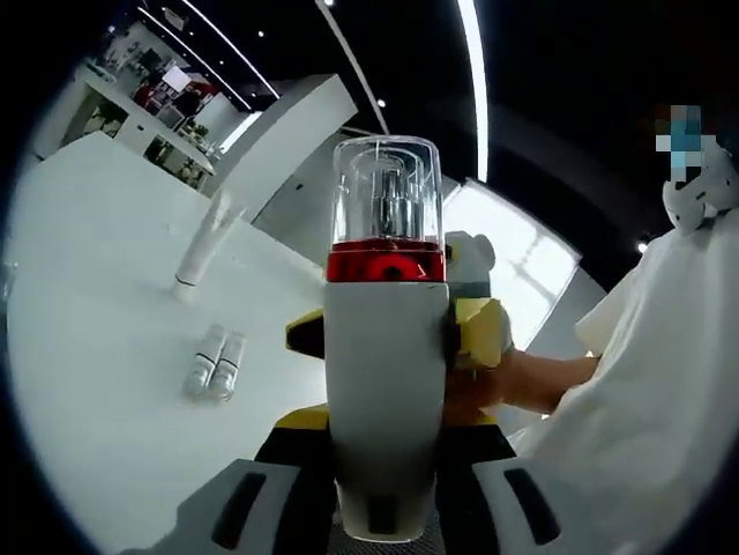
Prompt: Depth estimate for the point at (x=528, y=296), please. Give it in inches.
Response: approx. 90.3 inches

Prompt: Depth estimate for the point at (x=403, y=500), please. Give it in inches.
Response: approx. 2.7 inches

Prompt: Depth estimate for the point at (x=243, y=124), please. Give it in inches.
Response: approx. 152.4 inches

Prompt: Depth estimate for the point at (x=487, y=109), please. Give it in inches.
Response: approx. 56.1 inches

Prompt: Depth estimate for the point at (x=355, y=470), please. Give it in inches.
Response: approx. 2.8 inches

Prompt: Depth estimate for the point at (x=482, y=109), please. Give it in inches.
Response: approx. 57.3 inches

